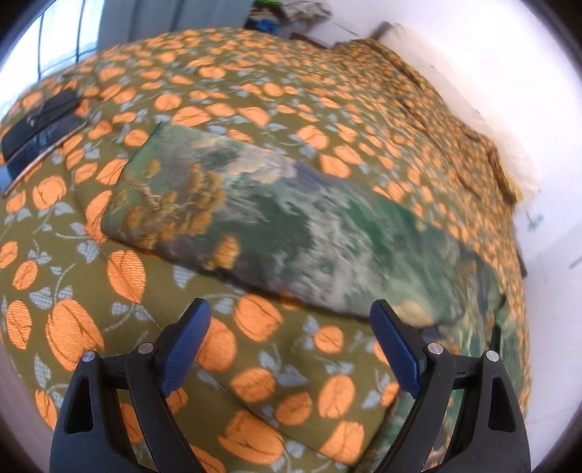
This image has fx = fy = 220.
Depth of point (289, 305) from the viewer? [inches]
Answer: 7.1 inches
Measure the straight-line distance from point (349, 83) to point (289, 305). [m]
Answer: 0.872 metres
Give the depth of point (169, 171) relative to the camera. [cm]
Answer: 17.6 centimetres
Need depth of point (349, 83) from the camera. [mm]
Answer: 690 millimetres
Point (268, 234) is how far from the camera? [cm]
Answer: 17.1 centimetres
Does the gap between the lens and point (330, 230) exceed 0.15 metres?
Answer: Yes
